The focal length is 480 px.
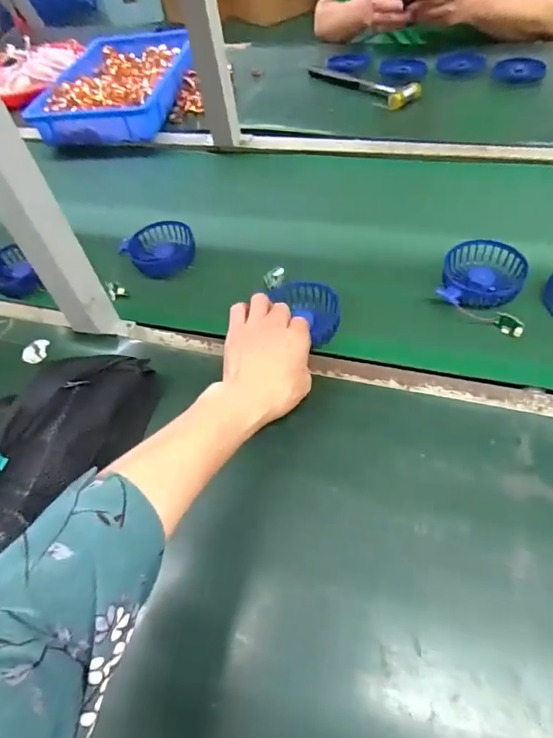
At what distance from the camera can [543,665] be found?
0.34 meters

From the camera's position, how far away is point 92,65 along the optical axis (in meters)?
0.99

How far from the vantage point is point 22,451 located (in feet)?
1.40

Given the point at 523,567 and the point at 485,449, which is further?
the point at 485,449

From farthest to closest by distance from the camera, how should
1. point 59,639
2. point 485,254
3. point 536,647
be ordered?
point 485,254 > point 536,647 > point 59,639

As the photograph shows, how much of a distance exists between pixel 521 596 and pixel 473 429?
0.14 metres

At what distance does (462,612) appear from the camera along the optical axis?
0.36 metres

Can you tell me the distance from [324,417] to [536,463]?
0.623 ft

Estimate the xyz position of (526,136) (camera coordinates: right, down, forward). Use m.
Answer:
(0.450, -0.420, 0.860)

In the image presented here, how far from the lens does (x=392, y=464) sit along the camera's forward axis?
440 mm

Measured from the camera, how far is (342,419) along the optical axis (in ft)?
1.53

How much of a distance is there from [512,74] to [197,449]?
875 millimetres

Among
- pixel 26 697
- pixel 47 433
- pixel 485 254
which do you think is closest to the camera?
pixel 26 697

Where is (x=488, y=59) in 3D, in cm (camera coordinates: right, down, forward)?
(36.6, -53.4, 82.3)

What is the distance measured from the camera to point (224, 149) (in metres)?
0.80

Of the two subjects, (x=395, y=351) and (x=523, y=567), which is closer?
(x=523, y=567)

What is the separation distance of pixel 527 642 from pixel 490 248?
39.8cm

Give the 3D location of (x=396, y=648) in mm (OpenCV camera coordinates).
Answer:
(91, 211, 363)

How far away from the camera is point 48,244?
1.474 feet

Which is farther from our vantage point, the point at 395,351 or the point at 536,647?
the point at 395,351

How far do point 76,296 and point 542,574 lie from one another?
0.49 metres

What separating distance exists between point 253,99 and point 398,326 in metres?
0.51

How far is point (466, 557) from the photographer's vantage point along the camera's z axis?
1.257ft
